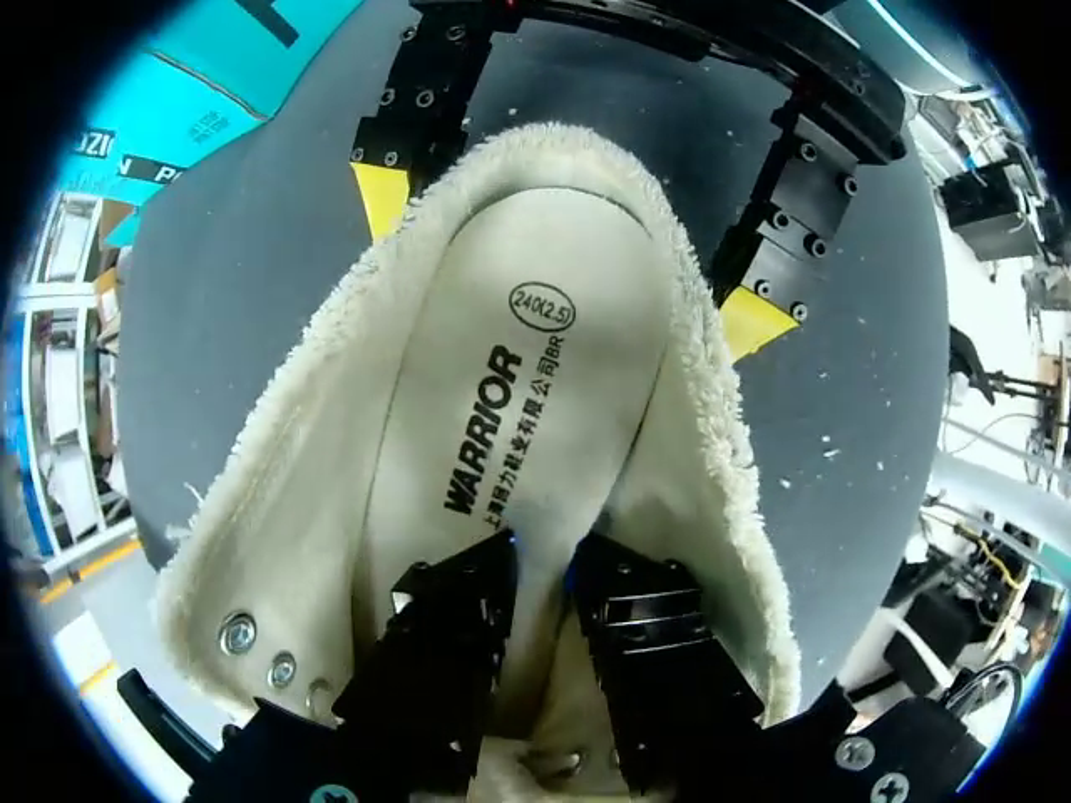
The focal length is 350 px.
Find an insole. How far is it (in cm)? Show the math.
Location: (532, 352)
Edges: (391, 409), (611, 488)
Span in the image = sqrt((611 - 391)**2 + (488 - 409)**2) = 234 px
Real span ~ 6.5 cm
Depth = focal length * real span / span in the image = 350 * 6.5 / 234 = 9.7 cm
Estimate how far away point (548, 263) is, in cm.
8.5
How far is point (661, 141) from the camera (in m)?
0.097
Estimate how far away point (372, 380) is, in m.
0.081
